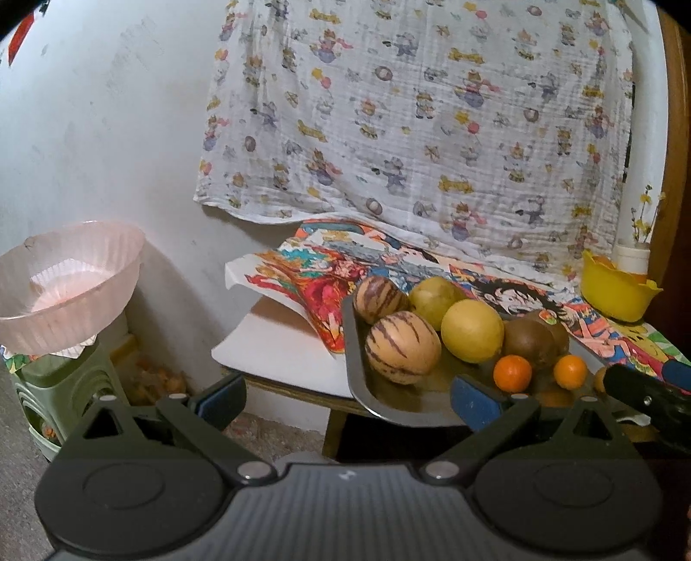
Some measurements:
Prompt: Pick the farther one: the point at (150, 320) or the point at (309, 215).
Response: point at (150, 320)

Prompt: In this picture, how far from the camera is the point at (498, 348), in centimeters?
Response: 25.6

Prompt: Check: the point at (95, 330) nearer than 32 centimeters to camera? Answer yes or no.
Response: no

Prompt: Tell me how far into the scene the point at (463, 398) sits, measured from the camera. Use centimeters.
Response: 11.9

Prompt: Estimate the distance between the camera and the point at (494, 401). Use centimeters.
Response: 9.8

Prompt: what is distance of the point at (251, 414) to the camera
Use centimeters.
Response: 100.6

